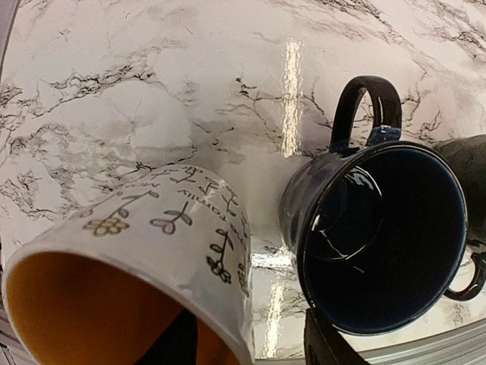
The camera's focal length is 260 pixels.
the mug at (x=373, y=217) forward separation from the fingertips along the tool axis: 8.6 cm.
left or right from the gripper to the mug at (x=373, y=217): Right.
